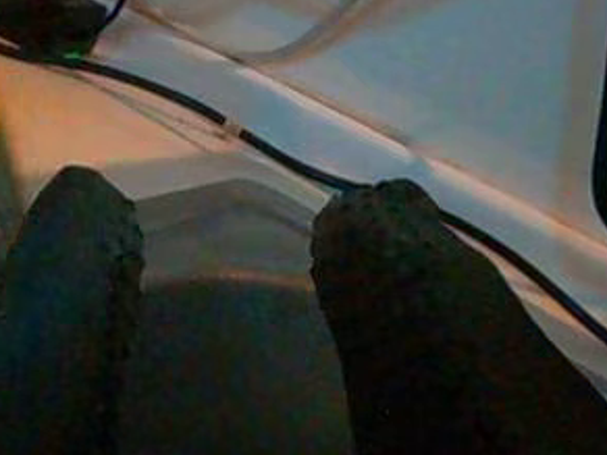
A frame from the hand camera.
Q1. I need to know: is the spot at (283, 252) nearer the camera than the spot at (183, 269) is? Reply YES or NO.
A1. NO

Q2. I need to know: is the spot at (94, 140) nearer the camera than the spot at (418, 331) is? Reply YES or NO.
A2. NO

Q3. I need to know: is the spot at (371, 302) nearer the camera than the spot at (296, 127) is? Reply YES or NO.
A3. YES

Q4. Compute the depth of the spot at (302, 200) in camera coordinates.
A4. 41.2 cm

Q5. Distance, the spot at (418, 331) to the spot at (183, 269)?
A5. 23.2 cm

